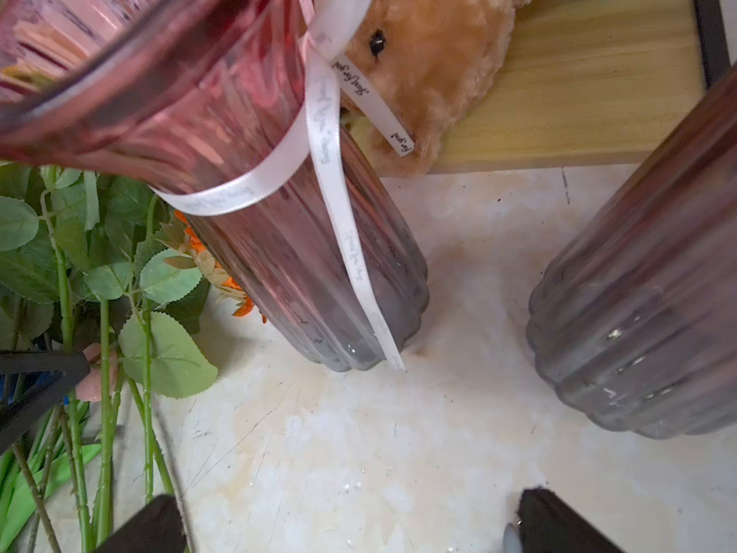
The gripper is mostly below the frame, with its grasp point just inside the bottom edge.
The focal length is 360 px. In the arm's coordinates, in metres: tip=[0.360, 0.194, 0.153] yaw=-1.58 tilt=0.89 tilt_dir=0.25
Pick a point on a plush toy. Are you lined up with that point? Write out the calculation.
Plush toy: at (425, 47)
Spot straight below the gripper: (419, 493)
Gap right in the picture ≈ 0.031 m
Gap up in the picture ≈ 0.213 m
Picture right, in the arm's axes = (cos(yaw), sin(yaw)) = (cos(-1.58), sin(-1.58)) = (-0.009, -1.000)
Picture up, in the arm's axes = (-sin(yaw), cos(yaw)) = (1.000, -0.009)
Move = gap right · picture right + gap up · picture up = 0.031 · (-0.009, -1.000) + 0.213 · (1.000, -0.009) = (0.213, -0.033) m
Target = tip + move = (0.360, 0.194) + (0.213, -0.033) = (0.573, 0.161) m
Length of the move = √(0.213² + (-0.033)²) = 0.216 m
Lined up (within 0.02 m)? 0.216 ≥ 0.02, so no
